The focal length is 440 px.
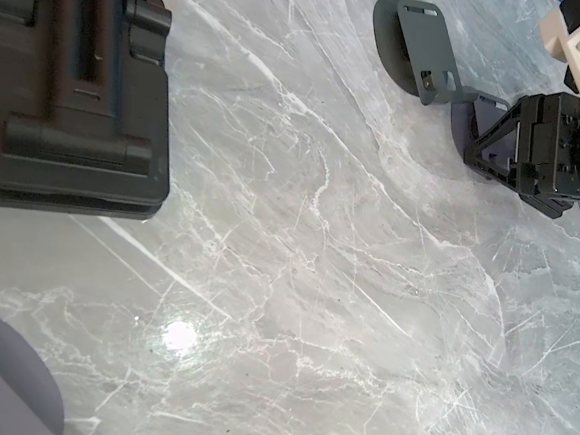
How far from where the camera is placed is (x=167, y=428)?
219 mm

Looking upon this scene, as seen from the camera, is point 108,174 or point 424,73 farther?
point 424,73

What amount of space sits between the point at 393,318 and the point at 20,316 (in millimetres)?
195

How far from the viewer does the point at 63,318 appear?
0.215 meters

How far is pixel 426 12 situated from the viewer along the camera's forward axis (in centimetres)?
36.0

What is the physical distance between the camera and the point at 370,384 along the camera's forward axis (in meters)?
0.273

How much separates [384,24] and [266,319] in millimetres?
238

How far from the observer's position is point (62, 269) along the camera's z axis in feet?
0.721

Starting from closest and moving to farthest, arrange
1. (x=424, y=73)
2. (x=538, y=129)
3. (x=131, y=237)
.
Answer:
(x=131, y=237), (x=538, y=129), (x=424, y=73)

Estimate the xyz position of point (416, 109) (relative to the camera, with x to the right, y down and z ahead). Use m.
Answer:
(0.104, -0.083, 0.356)

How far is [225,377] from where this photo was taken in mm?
236

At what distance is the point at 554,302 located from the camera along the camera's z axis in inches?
15.26

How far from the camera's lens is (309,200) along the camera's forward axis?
286mm

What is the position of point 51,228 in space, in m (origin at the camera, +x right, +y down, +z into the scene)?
(-0.097, 0.006, 0.222)

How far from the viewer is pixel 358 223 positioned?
0.298 m

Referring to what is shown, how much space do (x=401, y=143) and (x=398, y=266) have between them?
9.2 cm

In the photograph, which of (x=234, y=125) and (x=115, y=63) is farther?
(x=234, y=125)

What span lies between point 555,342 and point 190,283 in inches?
13.28

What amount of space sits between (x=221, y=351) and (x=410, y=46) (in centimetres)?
24.9

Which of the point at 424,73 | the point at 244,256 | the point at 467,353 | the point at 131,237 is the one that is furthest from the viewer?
the point at 424,73

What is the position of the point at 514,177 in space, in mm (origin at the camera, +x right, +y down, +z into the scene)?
(175, -31, 322)

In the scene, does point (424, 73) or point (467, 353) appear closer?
point (467, 353)

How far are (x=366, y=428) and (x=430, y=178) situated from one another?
184mm
